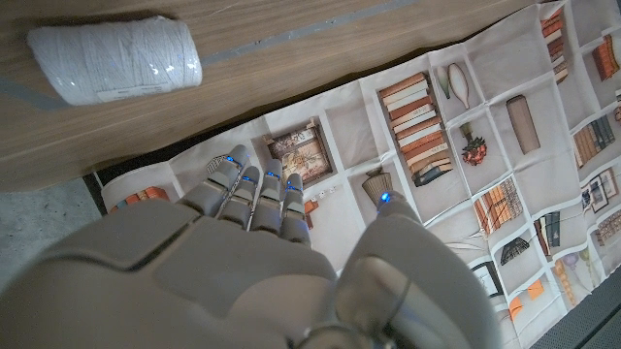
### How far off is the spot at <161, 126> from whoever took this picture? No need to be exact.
Approximately 38cm.

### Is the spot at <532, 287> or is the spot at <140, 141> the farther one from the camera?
The spot at <532, 287>.

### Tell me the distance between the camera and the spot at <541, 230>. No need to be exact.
Approximately 65cm.

